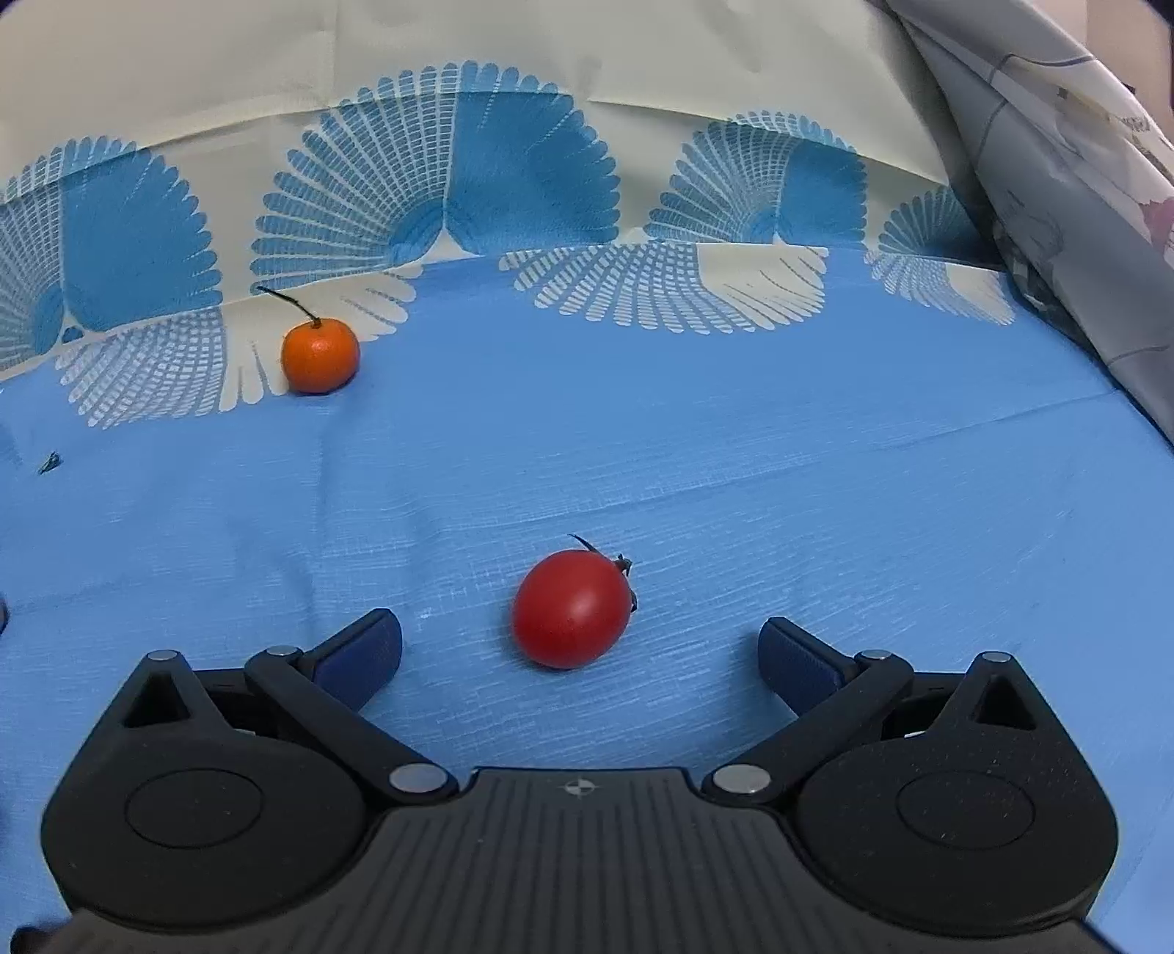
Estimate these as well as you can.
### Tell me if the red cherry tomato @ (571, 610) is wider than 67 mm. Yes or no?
no

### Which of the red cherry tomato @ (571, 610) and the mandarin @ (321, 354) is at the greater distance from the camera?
the mandarin

